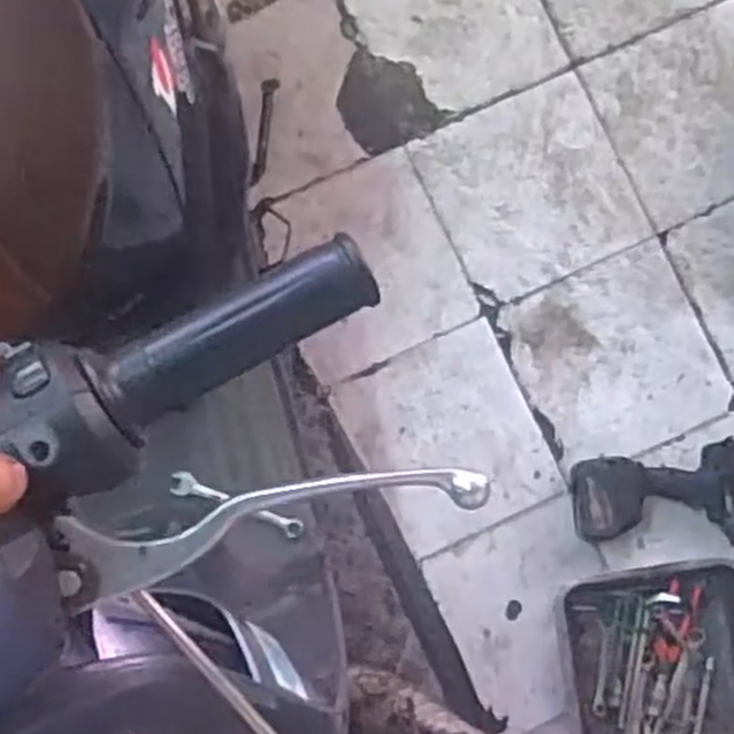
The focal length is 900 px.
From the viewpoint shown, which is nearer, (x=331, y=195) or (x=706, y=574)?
(x=706, y=574)

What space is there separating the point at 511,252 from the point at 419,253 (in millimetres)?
144

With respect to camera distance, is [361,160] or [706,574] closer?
[706,574]

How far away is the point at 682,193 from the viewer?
141.8 cm

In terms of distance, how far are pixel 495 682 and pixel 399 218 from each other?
733 millimetres

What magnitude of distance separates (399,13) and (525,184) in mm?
335

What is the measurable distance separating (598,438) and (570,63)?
1.968ft

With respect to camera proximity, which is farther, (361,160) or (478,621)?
(361,160)

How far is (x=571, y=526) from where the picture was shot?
1350mm

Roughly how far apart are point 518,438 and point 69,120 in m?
0.804

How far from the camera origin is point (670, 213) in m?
1.416

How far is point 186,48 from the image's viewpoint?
102.2 cm

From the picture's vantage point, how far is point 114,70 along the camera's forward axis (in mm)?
917

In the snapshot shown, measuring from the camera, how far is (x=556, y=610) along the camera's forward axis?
50.56 inches

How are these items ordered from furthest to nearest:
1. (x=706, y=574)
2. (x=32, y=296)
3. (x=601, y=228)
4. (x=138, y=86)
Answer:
(x=601, y=228)
(x=706, y=574)
(x=138, y=86)
(x=32, y=296)

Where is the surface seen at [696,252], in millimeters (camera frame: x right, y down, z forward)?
(519, -179, 1392)

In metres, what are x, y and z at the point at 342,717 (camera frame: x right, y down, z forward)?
(-0.020, 0.296, 0.744)

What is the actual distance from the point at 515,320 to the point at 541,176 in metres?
0.231

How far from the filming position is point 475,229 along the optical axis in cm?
142.7

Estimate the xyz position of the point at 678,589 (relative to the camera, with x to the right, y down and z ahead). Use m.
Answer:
(0.458, 0.327, 1.263)

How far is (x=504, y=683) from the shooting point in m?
1.318

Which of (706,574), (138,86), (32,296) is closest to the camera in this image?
(32,296)

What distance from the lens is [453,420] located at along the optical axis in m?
1.392
